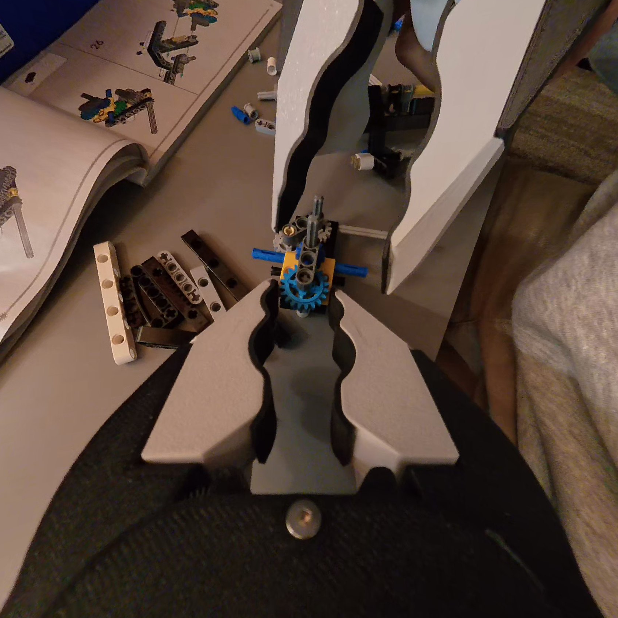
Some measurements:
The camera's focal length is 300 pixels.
What distance separates the black partial build @ (378, 127) from the camera? Report lengths in inches.

6.9

Can you tell how far the open instruction booklet @ (52, 179) is from the camera? Report lengths in inches.

6.1

From where the camera stands, is pixel (534, 17) or pixel (584, 133) closer?

pixel (534, 17)

